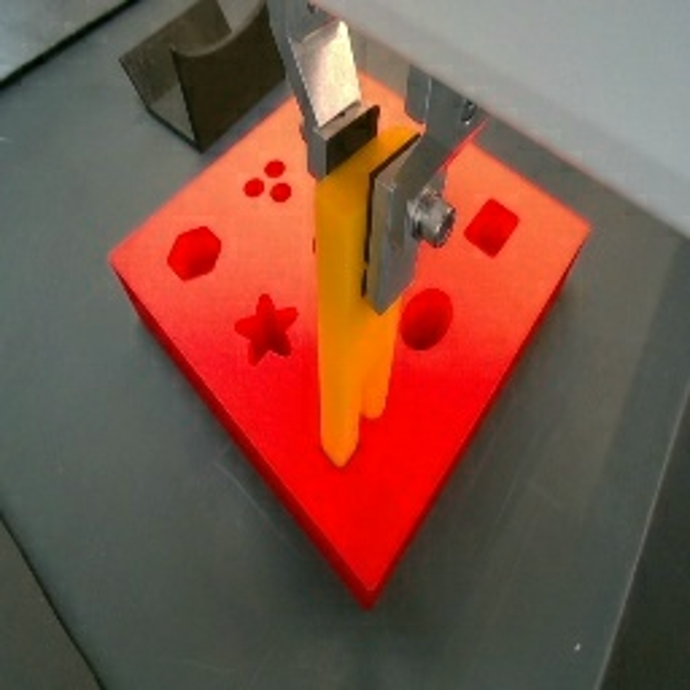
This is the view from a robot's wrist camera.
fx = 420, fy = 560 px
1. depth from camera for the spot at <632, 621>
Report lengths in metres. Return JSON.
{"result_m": 0.224}
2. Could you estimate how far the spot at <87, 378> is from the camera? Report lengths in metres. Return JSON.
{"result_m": 0.298}
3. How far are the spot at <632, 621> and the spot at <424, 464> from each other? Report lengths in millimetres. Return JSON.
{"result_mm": 131}
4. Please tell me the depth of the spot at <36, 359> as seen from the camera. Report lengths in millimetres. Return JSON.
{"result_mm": 305}
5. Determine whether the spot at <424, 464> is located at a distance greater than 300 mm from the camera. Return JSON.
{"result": false}
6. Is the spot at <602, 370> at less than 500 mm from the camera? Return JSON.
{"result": true}
